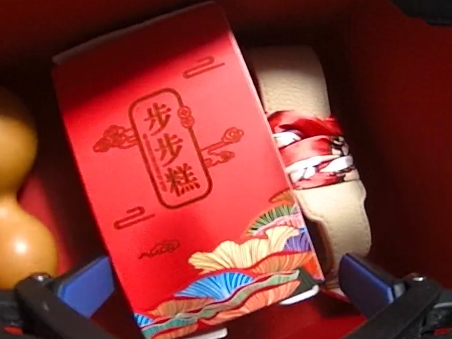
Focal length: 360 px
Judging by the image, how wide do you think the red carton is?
0.077m

